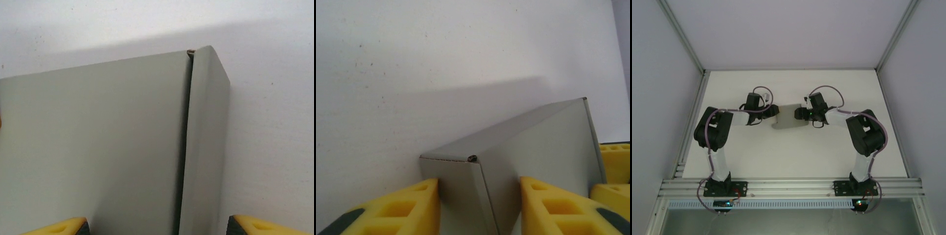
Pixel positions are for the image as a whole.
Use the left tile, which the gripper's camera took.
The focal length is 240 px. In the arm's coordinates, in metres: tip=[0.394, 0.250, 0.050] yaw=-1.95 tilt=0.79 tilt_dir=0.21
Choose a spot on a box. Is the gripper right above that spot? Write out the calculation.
Box: at (84, 156)
Spot straight below the gripper: (160, 228)
Gap right in the image ≈ -0.027 m
Gap up in the image ≈ 0.028 m
Image right, in the arm's axes = (cos(yaw), sin(yaw)) = (cos(-1.95), sin(-1.95)) = (-0.370, -0.929)
Image up, in the arm's axes = (-sin(yaw), cos(yaw)) = (0.929, -0.370)
Move = gap right × image right + gap up × image up = -0.027 × (-0.370, -0.929) + 0.028 × (0.929, -0.370) = (0.036, 0.015) m
Goal = tip + move = (0.394, 0.250) + (0.036, 0.015) = (0.430, 0.265) m
Distance to move = √(0.036² + 0.015²) = 0.039 m
Lined up (within 0.02 m)? 0.039 ≥ 0.02, so no
